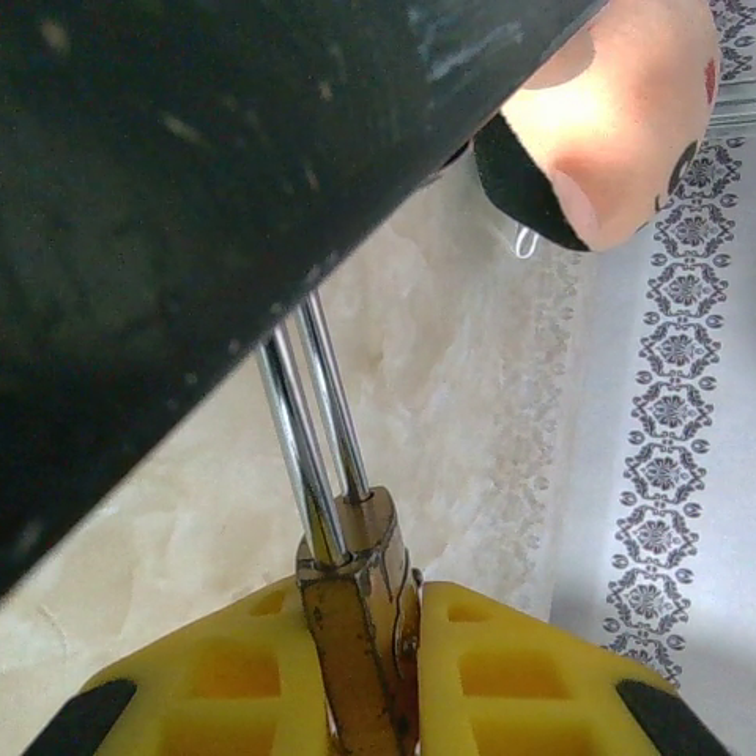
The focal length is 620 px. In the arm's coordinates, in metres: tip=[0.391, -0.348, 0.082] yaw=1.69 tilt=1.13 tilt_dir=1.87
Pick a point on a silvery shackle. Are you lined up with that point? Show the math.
Silvery shackle: pixel (298, 441)
Spot straight below the gripper: (83, 511)
Offset right in the picture ≈ -0.017 m (measured parallel to the ground, though from here the point appears right of the landing spot)
Offset up in the picture ≈ 0.032 m
Picture right, in the arm's axes = (cos(yaw), sin(yaw)) = (cos(1.69), sin(1.69)) = (-0.119, 0.993)
Picture up, in the arm's axes = (-sin(yaw), cos(yaw)) = (-0.993, -0.119)
Move = offset right * picture right + offset up * picture up = -0.017 * (-0.119, 0.993) + 0.032 * (-0.993, -0.119) = (-0.030, -0.021) m
Goal = tip + move = (0.391, -0.348) + (-0.030, -0.021) = (0.361, -0.369) m
Distance to move = sqrt((-0.030)^2 + (-0.021)^2) = 0.037 m
Lined up (within 0.02 m)? 0.037 >= 0.02, so no
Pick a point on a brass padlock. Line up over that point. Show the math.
Brass padlock: pixel (352, 622)
Spot straight below the gripper: (83, 511)
Offset right in the picture ≈ -0.019 m (measured parallel to the ground, though from here the point appears right of the landing spot)
Offset up in the picture ≈ 0.011 m (measured parallel to the ground, though from here the point appears below the landing spot)
Picture right, in the arm's axes = (cos(yaw), sin(yaw)) = (cos(1.69), sin(1.69)) = (-0.119, 0.993)
Picture up, in the arm's axes = (-sin(yaw), cos(yaw)) = (-0.993, -0.119)
Move = offset right * picture right + offset up * picture up = -0.019 * (-0.119, 0.993) + 0.011 * (-0.993, -0.119) = (-0.009, -0.020) m
Goal = tip + move = (0.391, -0.348) + (-0.009, -0.020) = (0.382, -0.368) m
Distance to move = sqrt((-0.009)^2 + (-0.020)^2) = 0.022 m
Already lined up (within 0.02 m)? 0.022 >= 0.02, so no
